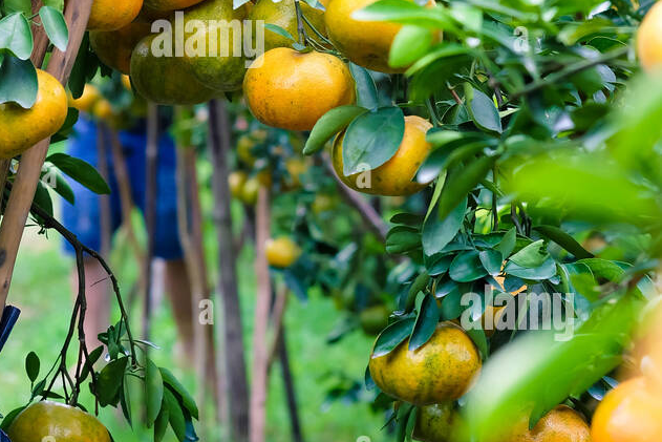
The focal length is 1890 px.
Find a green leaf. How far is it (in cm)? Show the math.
Location: (549, 369)
Endpoints: (470, 418), (645, 304)
Apparent size = √((645 − 470)² + (418 − 304)²) = 209 px
True size ≈ 8.0 cm
Distance = focal length × true size ÷ apparent size = 1890 × 8.0 ÷ 209 = 72.3 cm
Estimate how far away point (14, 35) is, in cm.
103.0
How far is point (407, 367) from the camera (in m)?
1.123
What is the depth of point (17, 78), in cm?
103.7
